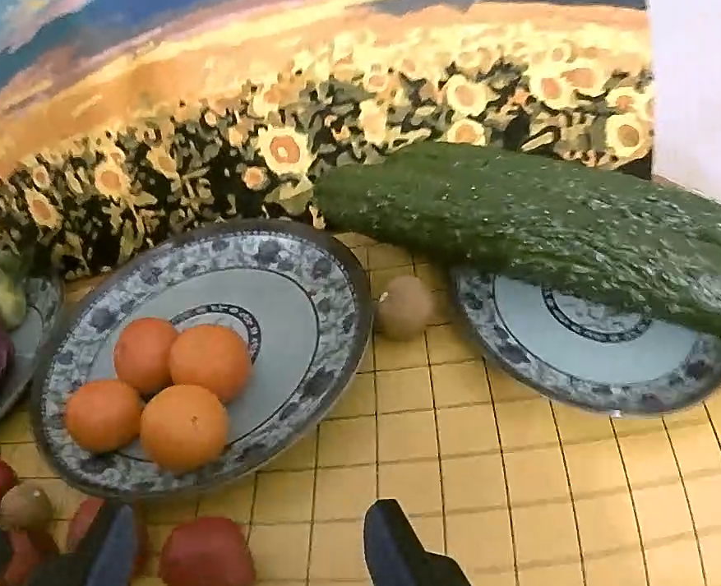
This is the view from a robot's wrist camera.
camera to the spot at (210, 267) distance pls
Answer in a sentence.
The range from the camera to the spot at (210, 267) is 281 mm.
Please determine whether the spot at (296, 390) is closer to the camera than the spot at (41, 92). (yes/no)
yes
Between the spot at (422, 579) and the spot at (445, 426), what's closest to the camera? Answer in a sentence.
Looking at the spot at (422, 579) and the spot at (445, 426), what sits nearer the lens is the spot at (422, 579).
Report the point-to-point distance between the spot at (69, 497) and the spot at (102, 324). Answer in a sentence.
The spot at (69, 497) and the spot at (102, 324) are 106 mm apart.
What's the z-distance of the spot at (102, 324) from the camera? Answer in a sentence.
The spot at (102, 324) lies at roughly 259 mm from the camera.
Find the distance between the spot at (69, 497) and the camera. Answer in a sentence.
The distance between the lens and the spot at (69, 497) is 185 mm.
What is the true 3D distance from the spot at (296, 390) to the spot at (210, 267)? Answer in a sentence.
The Euclidean distance from the spot at (296, 390) to the spot at (210, 267) measures 112 mm.
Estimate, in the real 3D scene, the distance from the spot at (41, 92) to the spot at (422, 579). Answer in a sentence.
The estimated distance from the spot at (422, 579) to the spot at (41, 92) is 313 mm.
